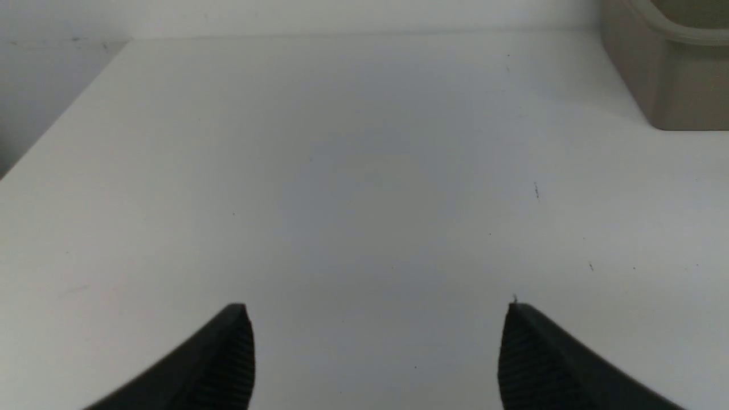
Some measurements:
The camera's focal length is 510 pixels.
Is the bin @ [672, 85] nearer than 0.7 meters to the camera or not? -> Yes.
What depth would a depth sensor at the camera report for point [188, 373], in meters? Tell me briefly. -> Roughly 0.084 meters from the viewpoint.
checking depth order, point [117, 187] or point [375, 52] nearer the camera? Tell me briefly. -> Should be point [117, 187].
